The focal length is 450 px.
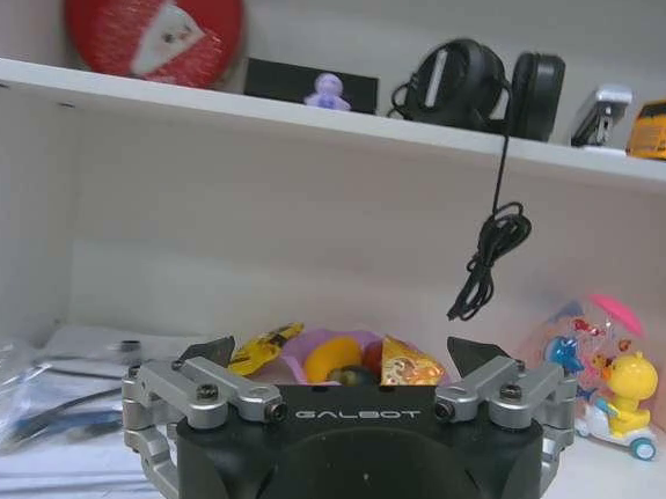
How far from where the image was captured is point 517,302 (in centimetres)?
72.2

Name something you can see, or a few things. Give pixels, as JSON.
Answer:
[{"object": "hanging headphone cable", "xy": [485, 250]}]

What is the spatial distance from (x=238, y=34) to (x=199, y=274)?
1.109 feet

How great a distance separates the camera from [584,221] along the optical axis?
0.707 m

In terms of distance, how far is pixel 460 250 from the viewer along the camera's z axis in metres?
0.698

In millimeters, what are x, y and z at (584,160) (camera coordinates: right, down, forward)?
(248, -88, 451)

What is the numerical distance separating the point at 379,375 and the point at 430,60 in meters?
0.380

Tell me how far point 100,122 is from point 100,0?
159 mm

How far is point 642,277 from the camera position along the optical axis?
0.731 metres

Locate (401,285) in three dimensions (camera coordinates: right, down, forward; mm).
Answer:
(104, 55, 700)

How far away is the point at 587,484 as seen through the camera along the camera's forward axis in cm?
49.4

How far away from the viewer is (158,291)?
671 millimetres

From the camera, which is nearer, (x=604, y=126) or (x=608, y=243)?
(x=604, y=126)

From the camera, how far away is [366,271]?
2.271ft

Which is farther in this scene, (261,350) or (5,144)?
(261,350)

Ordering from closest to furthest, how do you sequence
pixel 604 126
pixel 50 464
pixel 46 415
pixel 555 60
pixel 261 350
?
1. pixel 50 464
2. pixel 46 415
3. pixel 555 60
4. pixel 604 126
5. pixel 261 350

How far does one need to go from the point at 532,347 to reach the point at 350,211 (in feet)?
1.163

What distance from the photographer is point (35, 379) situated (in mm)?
441
